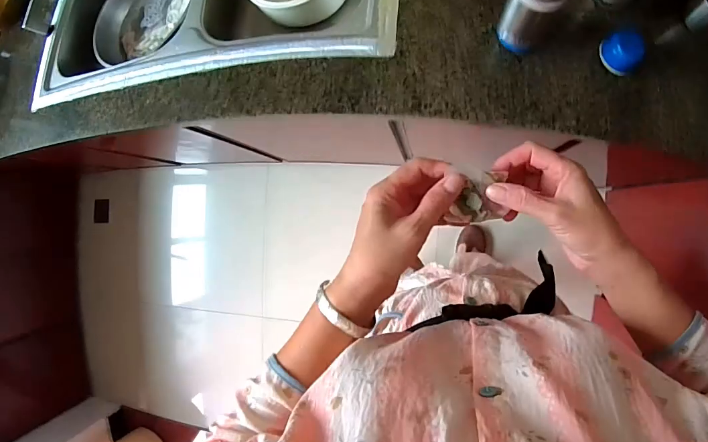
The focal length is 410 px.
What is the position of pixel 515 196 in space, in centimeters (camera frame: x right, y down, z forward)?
(12.8, -2.3, 31.2)

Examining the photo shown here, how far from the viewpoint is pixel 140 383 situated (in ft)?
5.239

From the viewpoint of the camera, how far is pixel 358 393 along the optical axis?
9.80 inches

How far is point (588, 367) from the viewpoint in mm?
228

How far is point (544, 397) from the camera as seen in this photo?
21.2cm

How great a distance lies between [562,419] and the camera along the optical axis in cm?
19.2

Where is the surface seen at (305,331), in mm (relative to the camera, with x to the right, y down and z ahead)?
(-42, 93, 339)

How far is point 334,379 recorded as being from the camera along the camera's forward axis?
0.279 meters

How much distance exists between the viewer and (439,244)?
134.3cm

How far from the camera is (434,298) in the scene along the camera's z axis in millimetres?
447

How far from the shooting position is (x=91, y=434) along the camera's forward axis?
1.423m

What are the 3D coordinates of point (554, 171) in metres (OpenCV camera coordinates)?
(0.165, -0.046, 0.314)
